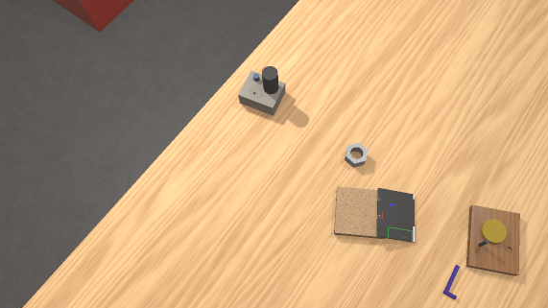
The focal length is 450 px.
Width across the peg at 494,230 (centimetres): 4.3
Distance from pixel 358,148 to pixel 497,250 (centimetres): 30.4
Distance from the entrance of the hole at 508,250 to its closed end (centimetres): 0.4
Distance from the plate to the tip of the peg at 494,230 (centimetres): 0.7
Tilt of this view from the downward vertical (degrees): 23
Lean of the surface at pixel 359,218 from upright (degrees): 90
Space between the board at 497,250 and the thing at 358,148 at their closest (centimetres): 20.7
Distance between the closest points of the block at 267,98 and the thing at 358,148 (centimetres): 16.0
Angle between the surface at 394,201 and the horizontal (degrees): 15
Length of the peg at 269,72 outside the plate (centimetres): 5.1
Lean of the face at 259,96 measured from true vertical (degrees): 87
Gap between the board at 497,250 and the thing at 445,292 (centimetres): 1.3
